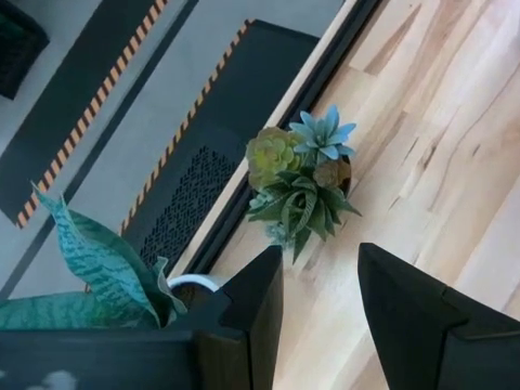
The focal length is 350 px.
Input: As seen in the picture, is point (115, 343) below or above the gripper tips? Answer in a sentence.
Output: Point (115, 343) appears below the gripper tips in the picture.
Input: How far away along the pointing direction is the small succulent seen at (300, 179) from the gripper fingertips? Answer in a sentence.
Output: To be level with the small succulent seen at (300, 179), the gripper must still advance 7.2 inches.
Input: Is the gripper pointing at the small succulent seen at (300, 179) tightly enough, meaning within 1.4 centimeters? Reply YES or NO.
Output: NO.
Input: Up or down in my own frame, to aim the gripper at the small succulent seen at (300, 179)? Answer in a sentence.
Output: For pointing at the small succulent seen at (300, 179), the required vertical shift in the end effector's frame is down.
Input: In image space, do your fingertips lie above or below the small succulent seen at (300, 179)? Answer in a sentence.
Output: The fingertips appear below the small succulent seen at (300, 179) in the photo.
